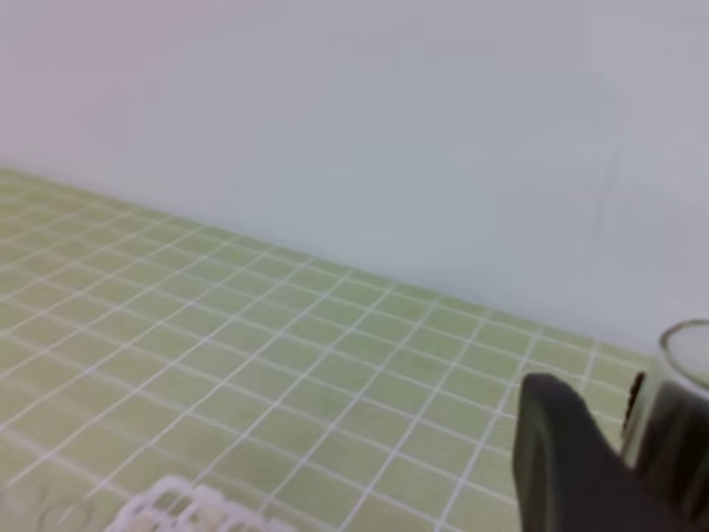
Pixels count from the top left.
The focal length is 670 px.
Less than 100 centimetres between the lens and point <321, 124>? yes
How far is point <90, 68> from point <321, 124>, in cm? 31.4 centimetres
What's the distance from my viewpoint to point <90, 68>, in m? 0.790 metres
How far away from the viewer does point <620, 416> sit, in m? 0.526 metres
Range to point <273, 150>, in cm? 70.8 centimetres
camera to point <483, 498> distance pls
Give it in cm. 44.1 centimetres
